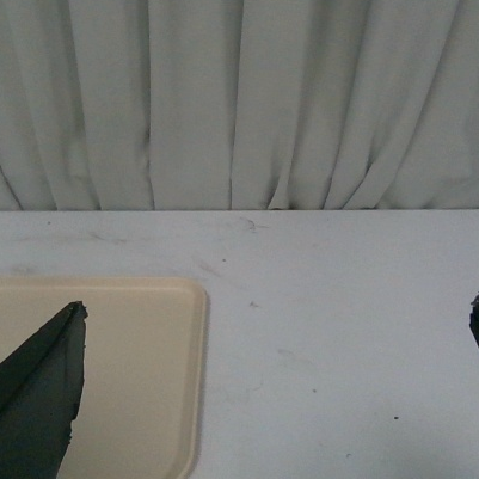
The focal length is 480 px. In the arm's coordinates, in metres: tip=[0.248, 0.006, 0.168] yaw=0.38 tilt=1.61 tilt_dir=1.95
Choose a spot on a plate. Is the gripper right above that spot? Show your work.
Plate: pixel (131, 319)
Going straight down, the gripper lands: below the image
Error right in the image ≈ -0.099 m
Error up in the image ≈ 0.270 m
Image right, in the arm's axes = (cos(yaw), sin(yaw)) = (cos(0.38), sin(0.38)) = (0.929, 0.371)
Image up, in the arm's axes = (-sin(yaw), cos(yaw)) = (-0.371, 0.929)
Move = error right * image right + error up * image up = -0.099 * (0.929, 0.371) + 0.270 * (-0.371, 0.929) = (-0.192, 0.214) m
Goal = tip + move = (0.248, 0.006) + (-0.192, 0.214) = (0.056, 0.220) m
Distance to move = sqrt((-0.192)^2 + 0.214^2) = 0.288 m
Lined up (within 0.02 m)? 0.288 >= 0.02, so no
